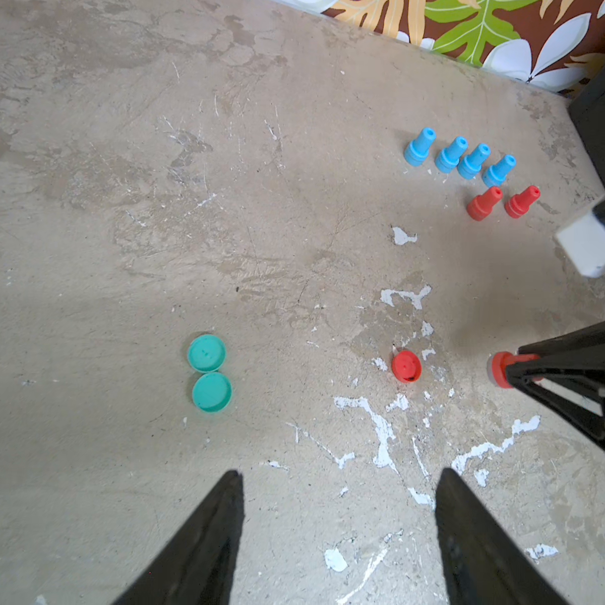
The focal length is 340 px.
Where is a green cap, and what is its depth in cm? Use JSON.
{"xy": [212, 389], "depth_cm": 24.1}
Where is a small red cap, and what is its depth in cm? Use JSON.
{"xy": [406, 366], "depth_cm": 30.5}
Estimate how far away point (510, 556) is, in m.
0.07
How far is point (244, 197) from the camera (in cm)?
31.4
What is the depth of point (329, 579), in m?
0.23
